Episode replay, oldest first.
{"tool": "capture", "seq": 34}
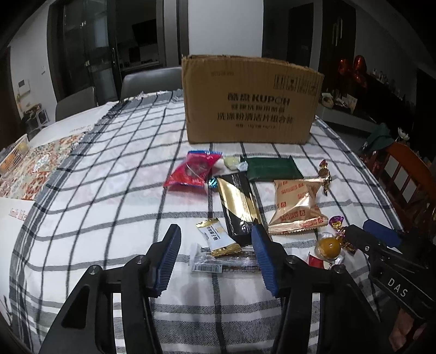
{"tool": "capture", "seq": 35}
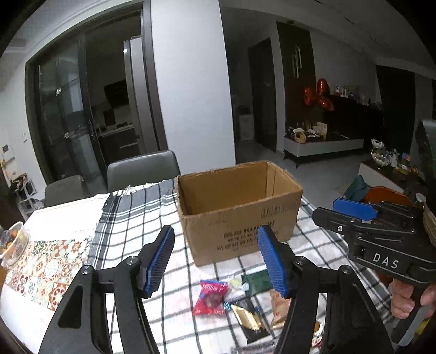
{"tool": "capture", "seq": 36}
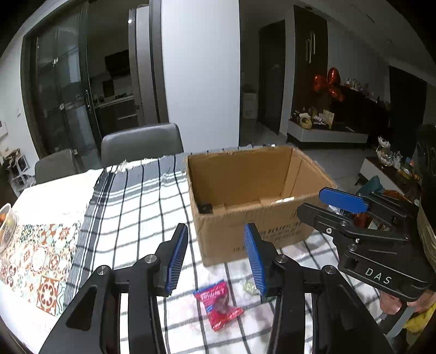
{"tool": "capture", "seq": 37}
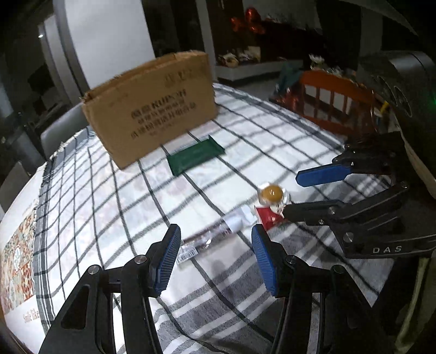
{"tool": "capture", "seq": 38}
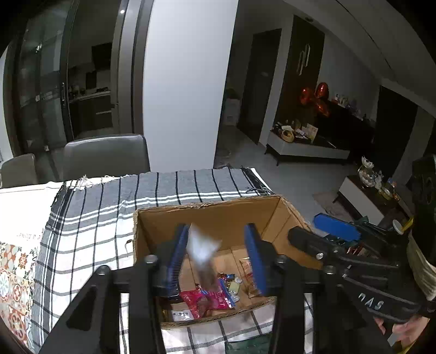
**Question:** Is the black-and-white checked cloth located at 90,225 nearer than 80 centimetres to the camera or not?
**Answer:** Yep.

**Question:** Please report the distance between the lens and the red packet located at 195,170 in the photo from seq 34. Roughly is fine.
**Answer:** 21 centimetres.

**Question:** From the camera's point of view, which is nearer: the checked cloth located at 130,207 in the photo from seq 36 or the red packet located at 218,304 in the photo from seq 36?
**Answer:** The red packet.

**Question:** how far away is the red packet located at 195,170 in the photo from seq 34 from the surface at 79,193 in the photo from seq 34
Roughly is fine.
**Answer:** 20 centimetres.

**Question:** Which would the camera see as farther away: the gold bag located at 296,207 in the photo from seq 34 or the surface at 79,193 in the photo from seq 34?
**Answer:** The surface at 79,193 in the photo from seq 34.

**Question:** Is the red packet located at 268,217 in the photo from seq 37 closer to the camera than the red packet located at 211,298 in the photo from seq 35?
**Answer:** Yep.

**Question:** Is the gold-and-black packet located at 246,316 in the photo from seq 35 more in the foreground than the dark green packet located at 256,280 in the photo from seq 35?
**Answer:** Yep.

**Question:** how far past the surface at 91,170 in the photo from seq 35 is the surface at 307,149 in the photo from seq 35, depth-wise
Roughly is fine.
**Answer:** 73 centimetres.

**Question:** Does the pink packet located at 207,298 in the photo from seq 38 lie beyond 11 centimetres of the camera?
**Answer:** Yep.

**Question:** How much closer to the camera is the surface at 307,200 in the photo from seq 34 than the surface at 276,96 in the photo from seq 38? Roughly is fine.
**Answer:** 192 centimetres.

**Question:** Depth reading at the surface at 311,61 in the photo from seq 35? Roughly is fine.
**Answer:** 180 centimetres.

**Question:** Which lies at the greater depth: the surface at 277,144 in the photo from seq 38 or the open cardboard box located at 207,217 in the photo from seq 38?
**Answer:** The surface at 277,144 in the photo from seq 38.

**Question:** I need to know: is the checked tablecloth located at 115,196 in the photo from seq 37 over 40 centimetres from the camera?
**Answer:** Nope.

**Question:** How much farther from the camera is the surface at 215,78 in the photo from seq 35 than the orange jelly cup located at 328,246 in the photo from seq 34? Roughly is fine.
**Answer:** 104 centimetres.

